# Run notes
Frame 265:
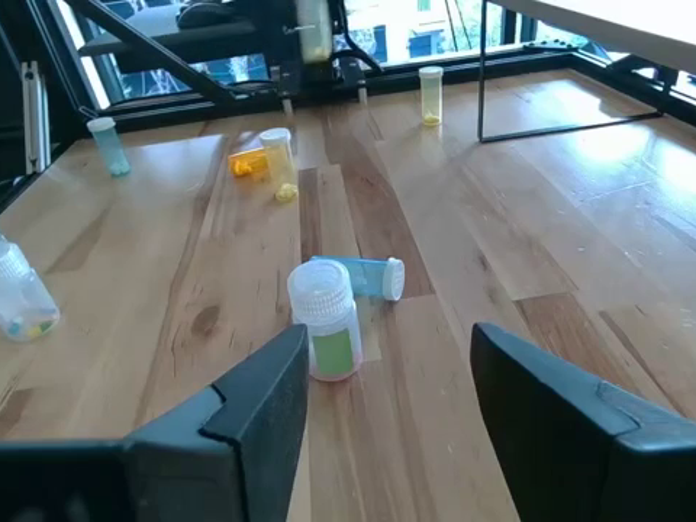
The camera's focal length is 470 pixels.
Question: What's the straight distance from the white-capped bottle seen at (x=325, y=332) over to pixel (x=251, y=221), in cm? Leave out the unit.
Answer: 20.7

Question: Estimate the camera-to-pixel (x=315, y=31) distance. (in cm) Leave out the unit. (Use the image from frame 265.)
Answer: 61.0

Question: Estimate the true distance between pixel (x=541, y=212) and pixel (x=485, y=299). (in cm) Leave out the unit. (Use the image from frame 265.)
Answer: 12.0

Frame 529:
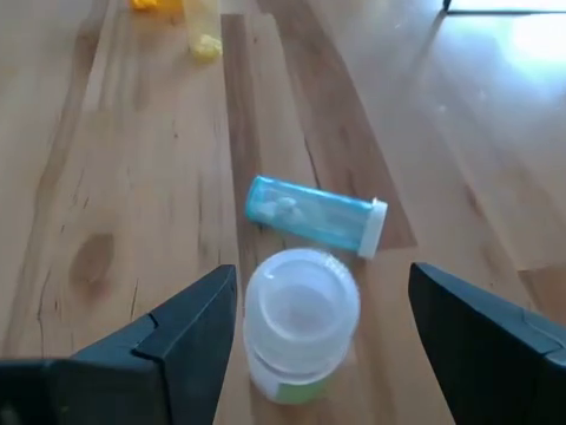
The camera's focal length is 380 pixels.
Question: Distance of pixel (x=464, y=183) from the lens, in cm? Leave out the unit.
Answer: 21.2

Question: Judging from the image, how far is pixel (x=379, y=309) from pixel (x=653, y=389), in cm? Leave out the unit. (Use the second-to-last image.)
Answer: 15.4

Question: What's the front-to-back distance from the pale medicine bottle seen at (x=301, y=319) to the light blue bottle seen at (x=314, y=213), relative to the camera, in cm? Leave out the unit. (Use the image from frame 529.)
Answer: 7.6

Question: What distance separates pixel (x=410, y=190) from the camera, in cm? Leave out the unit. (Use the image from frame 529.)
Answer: 20.7

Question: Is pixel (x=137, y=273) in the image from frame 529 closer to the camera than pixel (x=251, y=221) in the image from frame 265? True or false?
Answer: True

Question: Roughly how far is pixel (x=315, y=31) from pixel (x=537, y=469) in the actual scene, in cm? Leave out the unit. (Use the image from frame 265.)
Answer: 63.4

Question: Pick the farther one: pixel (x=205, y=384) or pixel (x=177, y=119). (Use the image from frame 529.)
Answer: pixel (x=177, y=119)

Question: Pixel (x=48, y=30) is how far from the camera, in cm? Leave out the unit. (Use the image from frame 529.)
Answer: 28.3

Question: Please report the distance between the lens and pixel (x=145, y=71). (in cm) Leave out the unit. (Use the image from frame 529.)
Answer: 25.9

